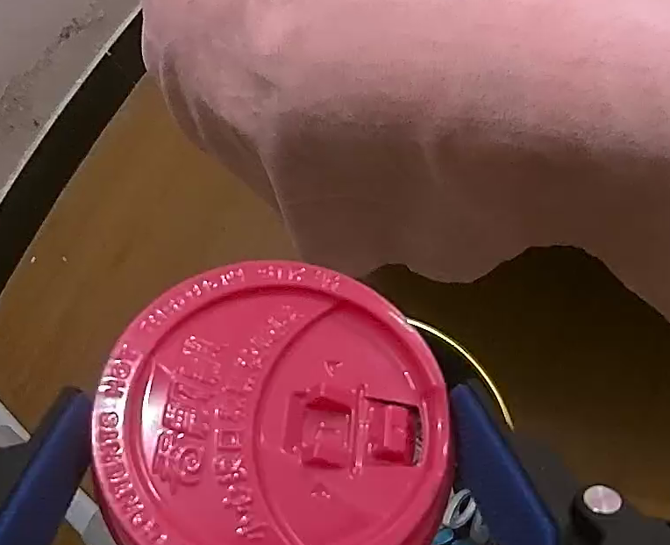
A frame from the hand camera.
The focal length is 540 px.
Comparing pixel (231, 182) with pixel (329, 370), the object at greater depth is pixel (231, 182).
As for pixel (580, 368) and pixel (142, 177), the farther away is pixel (142, 177).
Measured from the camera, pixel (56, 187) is 37.1 in away.
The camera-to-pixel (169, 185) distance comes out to 33.9 in.
